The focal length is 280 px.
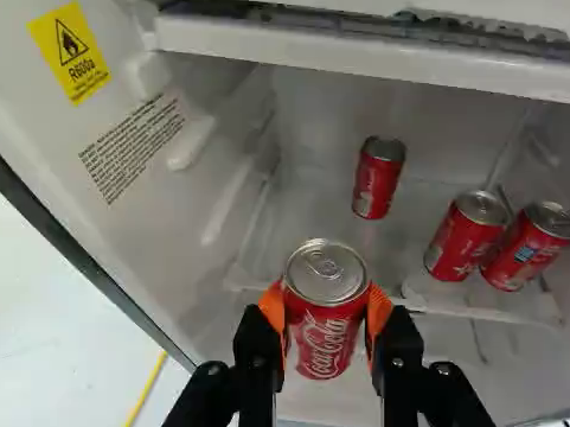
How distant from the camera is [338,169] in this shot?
513mm

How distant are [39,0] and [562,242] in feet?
1.28

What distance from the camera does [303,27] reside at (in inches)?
6.30

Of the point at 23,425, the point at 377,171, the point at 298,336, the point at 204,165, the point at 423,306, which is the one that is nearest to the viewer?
the point at 298,336

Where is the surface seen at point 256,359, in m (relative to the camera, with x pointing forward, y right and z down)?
(0.121, -0.012, 0.064)

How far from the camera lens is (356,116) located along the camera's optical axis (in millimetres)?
449

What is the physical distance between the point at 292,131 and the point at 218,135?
0.744 feet

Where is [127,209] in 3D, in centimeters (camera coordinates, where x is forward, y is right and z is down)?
(18.3, -9.1, -0.1)

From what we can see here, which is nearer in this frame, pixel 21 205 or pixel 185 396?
pixel 185 396

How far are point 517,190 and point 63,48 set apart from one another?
1.661 ft

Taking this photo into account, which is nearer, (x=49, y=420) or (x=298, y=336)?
(x=298, y=336)

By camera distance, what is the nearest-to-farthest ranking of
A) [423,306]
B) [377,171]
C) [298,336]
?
1. [298,336]
2. [423,306]
3. [377,171]

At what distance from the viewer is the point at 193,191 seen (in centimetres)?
25.3

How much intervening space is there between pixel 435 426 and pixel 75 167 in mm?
199

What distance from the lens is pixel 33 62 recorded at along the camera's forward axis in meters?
0.13

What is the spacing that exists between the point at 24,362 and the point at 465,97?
40.18 inches

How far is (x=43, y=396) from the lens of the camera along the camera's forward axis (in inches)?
24.45

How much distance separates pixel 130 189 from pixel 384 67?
160 millimetres

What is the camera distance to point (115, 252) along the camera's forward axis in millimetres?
176

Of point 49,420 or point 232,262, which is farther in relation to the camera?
point 49,420

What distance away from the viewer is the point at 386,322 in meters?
0.12

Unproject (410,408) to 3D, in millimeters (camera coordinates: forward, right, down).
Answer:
(93, 47, 73)

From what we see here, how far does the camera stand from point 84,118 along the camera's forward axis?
15.2cm
